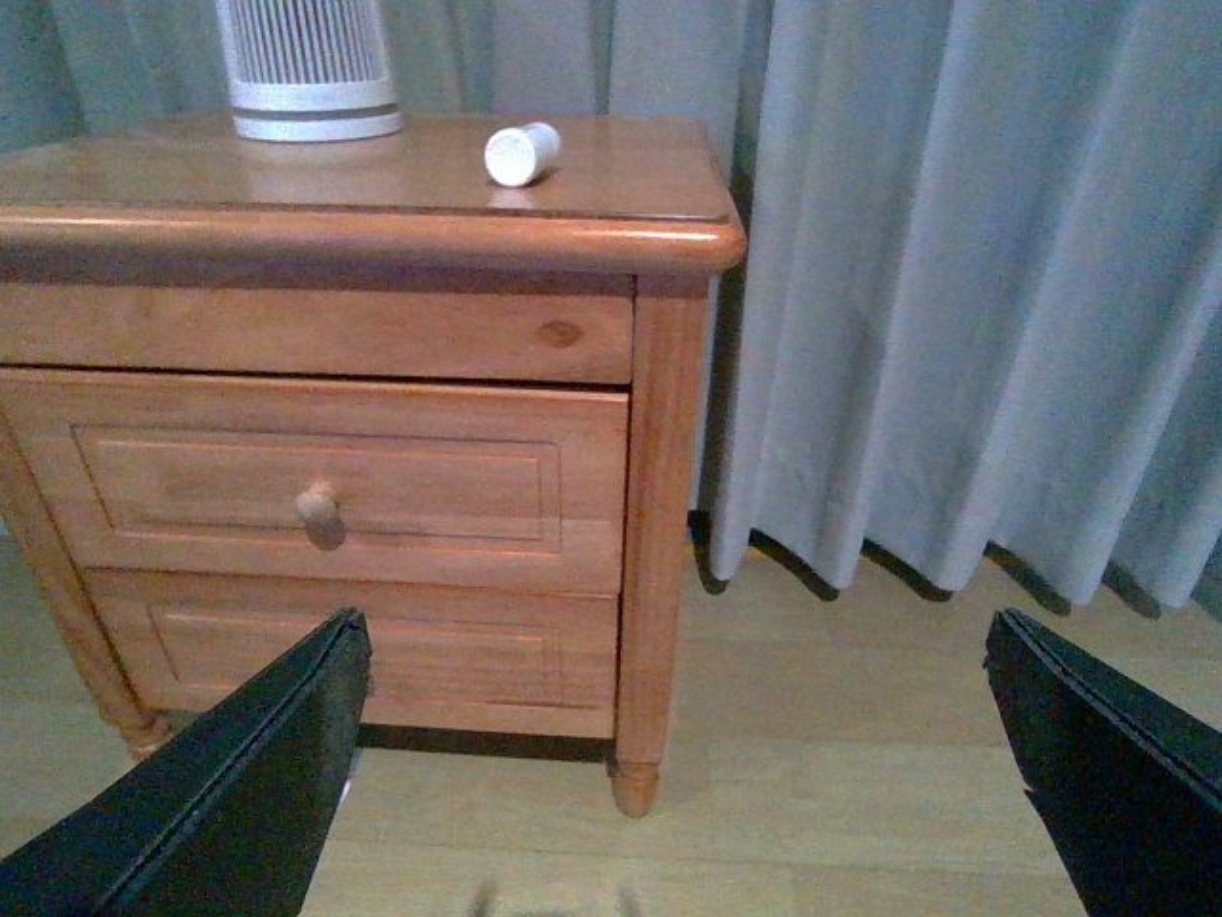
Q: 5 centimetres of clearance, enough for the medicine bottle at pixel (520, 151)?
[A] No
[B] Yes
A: B
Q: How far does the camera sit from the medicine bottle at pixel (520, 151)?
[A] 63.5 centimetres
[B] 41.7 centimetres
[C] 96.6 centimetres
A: B
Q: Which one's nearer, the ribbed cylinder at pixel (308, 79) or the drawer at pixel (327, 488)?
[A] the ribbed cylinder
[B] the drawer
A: B
